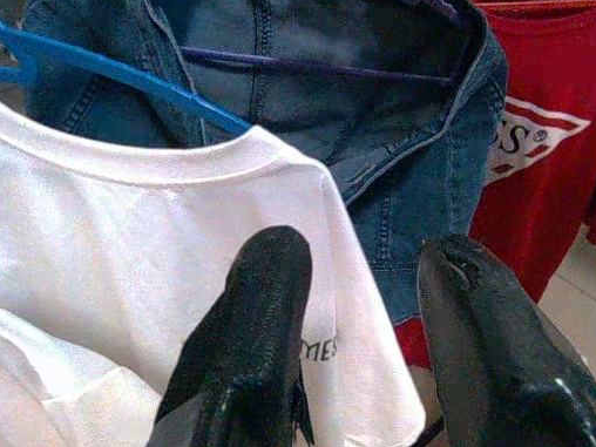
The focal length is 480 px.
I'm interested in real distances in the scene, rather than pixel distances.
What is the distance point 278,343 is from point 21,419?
222 millimetres

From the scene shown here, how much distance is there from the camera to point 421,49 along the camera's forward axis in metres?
0.32

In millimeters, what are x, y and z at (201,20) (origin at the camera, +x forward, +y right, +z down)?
(308, -62, -131)

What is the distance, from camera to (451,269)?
0.272 ft

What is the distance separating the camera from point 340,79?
13.09 inches

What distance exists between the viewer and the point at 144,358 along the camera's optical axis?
32.6 centimetres

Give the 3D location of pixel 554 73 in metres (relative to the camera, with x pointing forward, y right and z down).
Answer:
(0.460, 0.257, -0.150)

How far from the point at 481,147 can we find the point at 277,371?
12.29 inches

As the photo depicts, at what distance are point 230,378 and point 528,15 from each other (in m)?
0.48

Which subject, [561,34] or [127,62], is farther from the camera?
[561,34]

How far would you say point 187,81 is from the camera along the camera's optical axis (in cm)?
28.5

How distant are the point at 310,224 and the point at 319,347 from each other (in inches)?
3.75

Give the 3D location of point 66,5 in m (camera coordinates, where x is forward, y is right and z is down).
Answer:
(0.286, -0.137, -0.130)

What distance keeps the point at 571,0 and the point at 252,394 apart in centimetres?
49.2

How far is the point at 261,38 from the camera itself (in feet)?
1.05

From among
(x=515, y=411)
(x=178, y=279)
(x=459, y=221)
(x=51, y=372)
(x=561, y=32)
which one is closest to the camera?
(x=515, y=411)

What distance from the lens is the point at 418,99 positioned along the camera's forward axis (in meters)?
0.33

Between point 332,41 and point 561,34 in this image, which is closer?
point 332,41

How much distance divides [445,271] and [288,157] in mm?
143

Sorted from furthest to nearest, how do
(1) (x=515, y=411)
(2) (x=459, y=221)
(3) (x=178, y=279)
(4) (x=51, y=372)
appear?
(2) (x=459, y=221), (3) (x=178, y=279), (4) (x=51, y=372), (1) (x=515, y=411)

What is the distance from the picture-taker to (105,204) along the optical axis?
25.3 cm

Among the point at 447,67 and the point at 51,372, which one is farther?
the point at 447,67

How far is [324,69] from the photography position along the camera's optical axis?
1.066 ft
